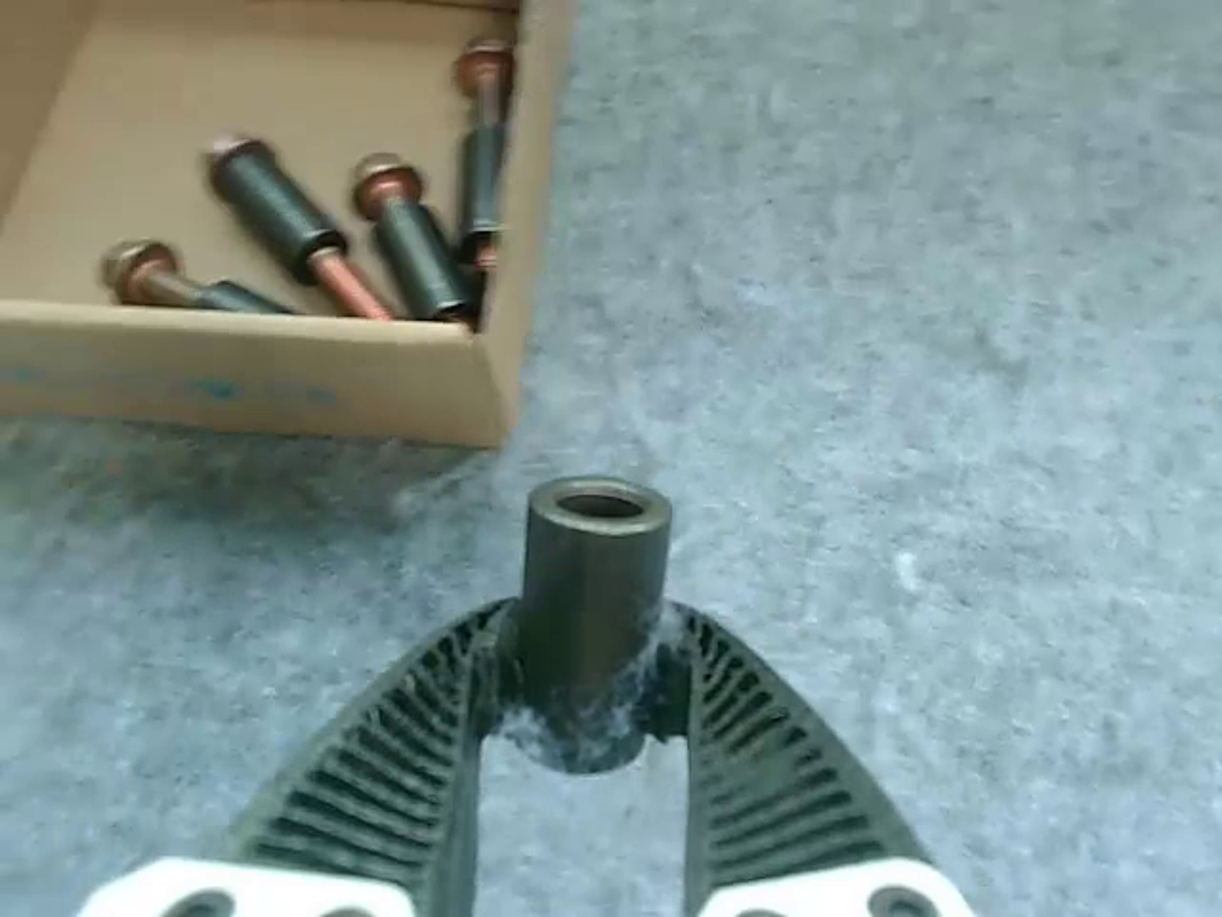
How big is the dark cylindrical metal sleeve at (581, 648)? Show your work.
Physical size ≈ 3.9 cm
Opposite edges: (564, 768), (606, 479)
Size in pixels = √((606 - 564)² + (768 - 479)²) = 292 px
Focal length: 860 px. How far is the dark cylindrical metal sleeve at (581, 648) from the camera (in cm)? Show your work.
Distance = focal length × physical size / size in pixels = 860 × 3.9 / 292 = 11.5 cm
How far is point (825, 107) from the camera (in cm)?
25.2
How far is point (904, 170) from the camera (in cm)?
24.3
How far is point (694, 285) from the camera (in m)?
0.23
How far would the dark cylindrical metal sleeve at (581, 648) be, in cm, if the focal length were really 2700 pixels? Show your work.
Distance = focal length × physical size / size in pixels = 2700 × 3.9 / 292 = 36.1 cm
